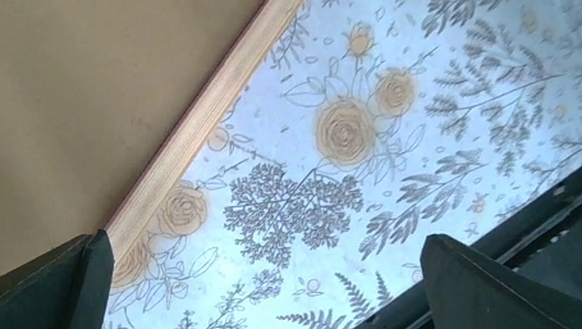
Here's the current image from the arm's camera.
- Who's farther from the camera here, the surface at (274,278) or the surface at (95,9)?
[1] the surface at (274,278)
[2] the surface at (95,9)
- 1
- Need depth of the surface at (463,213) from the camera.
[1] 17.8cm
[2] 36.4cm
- 2
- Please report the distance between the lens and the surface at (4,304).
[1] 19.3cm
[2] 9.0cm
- 2
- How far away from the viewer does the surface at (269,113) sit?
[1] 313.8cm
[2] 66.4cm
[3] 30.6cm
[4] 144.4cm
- 3
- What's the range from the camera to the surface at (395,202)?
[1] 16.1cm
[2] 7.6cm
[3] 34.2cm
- 3
